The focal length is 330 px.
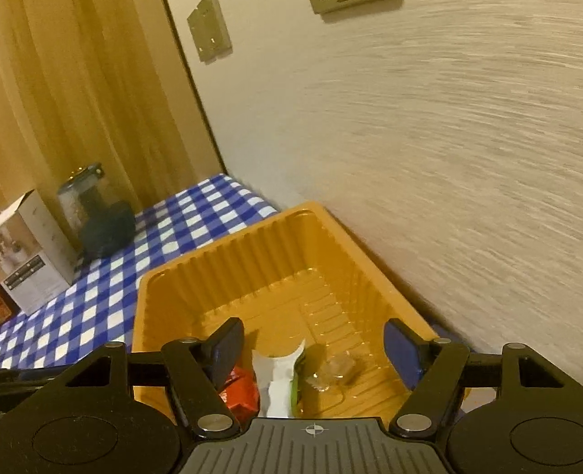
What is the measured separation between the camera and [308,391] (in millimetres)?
251

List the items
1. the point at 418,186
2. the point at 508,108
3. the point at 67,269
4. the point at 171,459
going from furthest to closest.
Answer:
the point at 67,269 > the point at 418,186 > the point at 508,108 > the point at 171,459

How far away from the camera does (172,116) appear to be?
0.66 m

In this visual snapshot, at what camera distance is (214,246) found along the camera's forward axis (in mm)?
358

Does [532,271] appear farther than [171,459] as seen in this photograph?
Yes

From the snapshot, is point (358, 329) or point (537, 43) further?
point (358, 329)

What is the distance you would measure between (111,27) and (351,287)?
2.199ft

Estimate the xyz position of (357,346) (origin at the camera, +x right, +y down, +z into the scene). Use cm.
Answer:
(5.5, 9.3, 27.4)

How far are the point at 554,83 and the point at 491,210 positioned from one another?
3.32 inches

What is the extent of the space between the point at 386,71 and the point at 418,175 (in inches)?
2.77

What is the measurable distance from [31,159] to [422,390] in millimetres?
765

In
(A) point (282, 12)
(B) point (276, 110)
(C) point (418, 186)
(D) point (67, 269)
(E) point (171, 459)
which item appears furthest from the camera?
(D) point (67, 269)

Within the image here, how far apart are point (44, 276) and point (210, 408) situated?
2.078ft

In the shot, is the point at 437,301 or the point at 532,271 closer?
the point at 532,271

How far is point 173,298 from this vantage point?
35.6 cm

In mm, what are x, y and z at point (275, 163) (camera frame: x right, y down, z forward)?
(-22, -98, 448)

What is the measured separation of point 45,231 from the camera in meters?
0.53

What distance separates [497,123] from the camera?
0.13 m

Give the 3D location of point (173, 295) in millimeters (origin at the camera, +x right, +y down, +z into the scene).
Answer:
(-131, 64, 356)

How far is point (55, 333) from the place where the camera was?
0.44m

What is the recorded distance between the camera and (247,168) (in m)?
0.59

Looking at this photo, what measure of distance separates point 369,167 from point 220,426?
0.23m

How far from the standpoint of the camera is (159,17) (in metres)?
0.56
